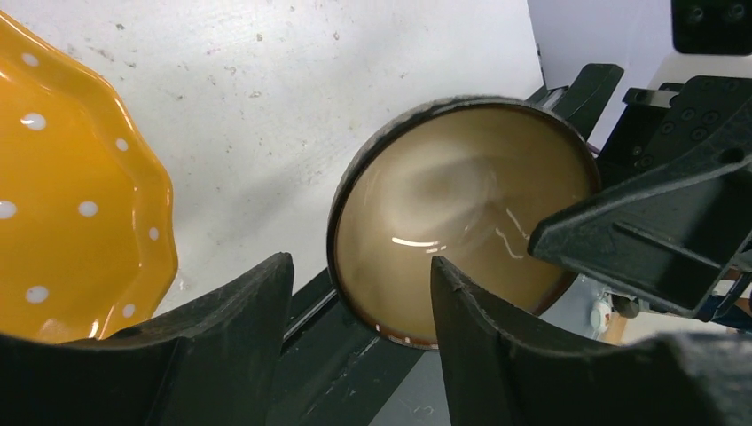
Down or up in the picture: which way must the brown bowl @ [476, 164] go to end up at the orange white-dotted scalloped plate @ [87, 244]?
down
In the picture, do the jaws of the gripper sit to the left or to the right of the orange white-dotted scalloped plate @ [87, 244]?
right
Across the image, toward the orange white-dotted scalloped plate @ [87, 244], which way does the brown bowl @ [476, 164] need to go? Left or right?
left
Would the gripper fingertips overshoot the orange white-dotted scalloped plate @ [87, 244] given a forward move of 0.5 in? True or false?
false
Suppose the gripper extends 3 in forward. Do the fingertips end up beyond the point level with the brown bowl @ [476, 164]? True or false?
true
